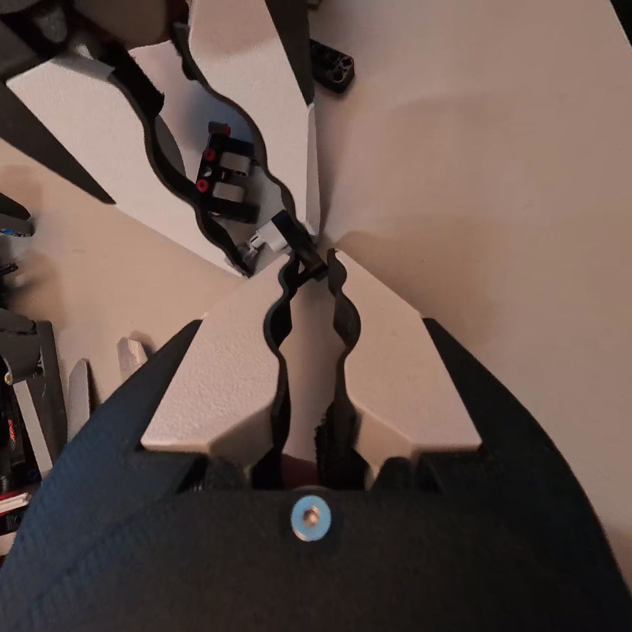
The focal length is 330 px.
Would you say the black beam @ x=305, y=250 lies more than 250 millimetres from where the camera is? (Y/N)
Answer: N
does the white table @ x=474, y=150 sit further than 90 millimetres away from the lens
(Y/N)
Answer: Y
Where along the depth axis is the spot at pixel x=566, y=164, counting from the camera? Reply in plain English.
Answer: Looks like 146 millimetres.
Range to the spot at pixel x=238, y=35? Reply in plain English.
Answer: 86 millimetres, roughly.
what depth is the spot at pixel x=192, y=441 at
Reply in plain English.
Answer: The spot at pixel x=192, y=441 sits about 66 millimetres away.
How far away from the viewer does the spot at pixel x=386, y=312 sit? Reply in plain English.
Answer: 97 millimetres or so.
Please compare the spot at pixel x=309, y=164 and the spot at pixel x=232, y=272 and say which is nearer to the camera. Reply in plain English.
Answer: The spot at pixel x=309, y=164, by the look of it.
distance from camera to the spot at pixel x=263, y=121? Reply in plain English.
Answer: Roughly 104 millimetres from the viewpoint.
